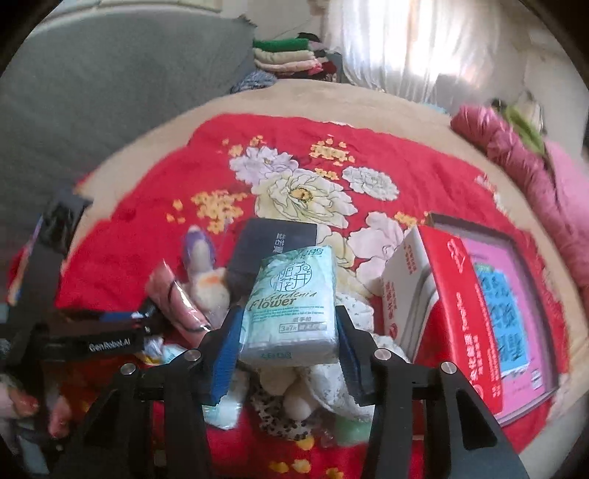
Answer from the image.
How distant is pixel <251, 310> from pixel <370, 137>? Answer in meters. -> 0.571
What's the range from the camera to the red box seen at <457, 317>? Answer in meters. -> 0.127
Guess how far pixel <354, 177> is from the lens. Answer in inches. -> 15.7
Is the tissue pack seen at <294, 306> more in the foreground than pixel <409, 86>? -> Yes
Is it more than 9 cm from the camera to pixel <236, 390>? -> Yes
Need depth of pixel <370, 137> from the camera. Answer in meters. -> 0.520
